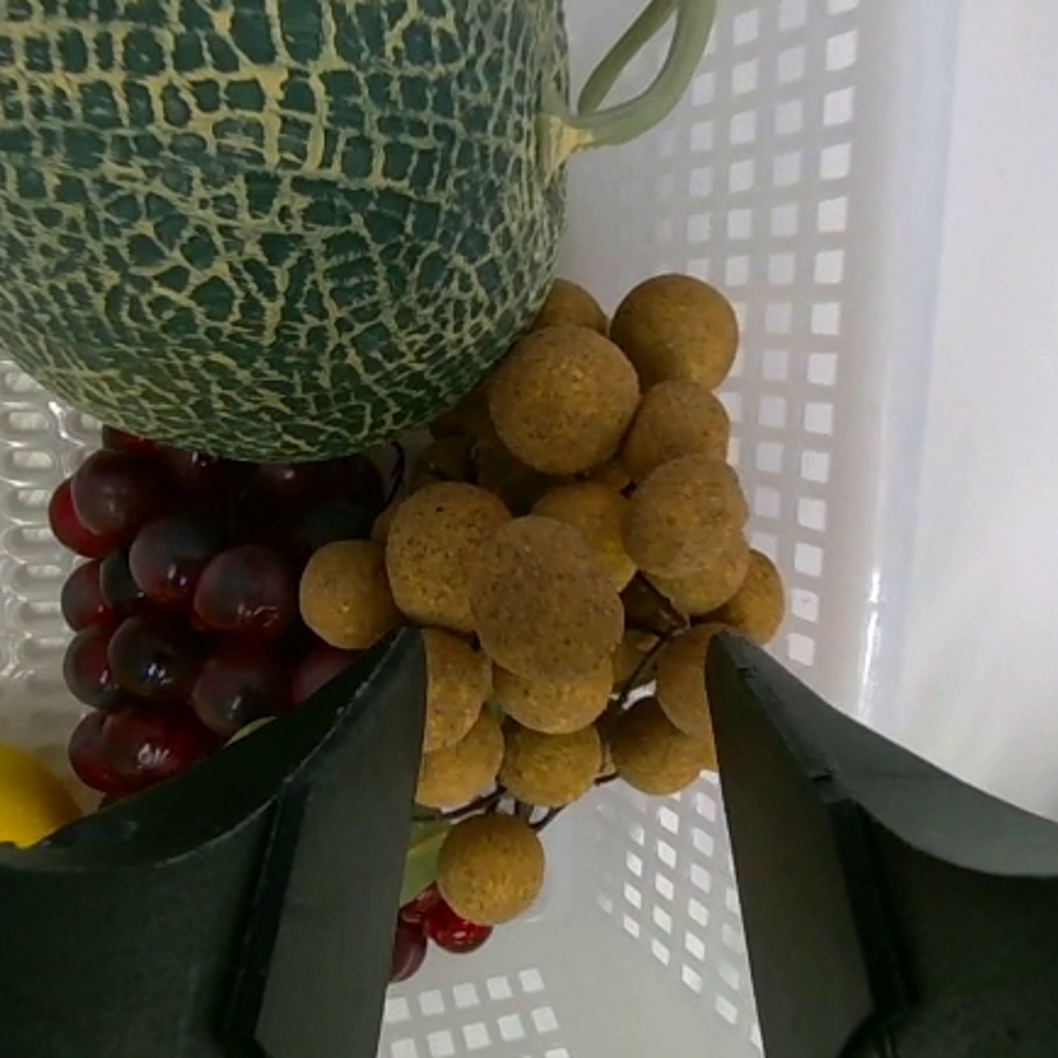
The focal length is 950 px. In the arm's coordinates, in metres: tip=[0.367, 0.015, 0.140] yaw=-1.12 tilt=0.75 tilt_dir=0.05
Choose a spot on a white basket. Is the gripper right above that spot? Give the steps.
White basket: at (786, 186)
Going straight down, the gripper lands at: (567, 655)
Offset right in the picture ≈ 0.063 m
Offset up in the picture ≈ 0.083 m
Picture right, in the arm's axes = (cos(yaw), sin(yaw)) = (cos(-1.12), sin(-1.12)) = (0.436, -0.900)
Picture up, in the arm's axes = (-sin(yaw), cos(yaw)) = (0.900, 0.436)
Move = offset right * picture right + offset up * picture up = 0.063 * (0.436, -0.900) + 0.083 * (0.900, 0.436) = (0.102, -0.021) m
Goal = tip + move = (0.367, 0.015) + (0.102, -0.021) = (0.469, -0.006) m
Distance to move = sqrt(0.102^2 + (-0.021)^2) = 0.104 m
Lined up (within 0.02 m)? 0.104 >= 0.02, so no
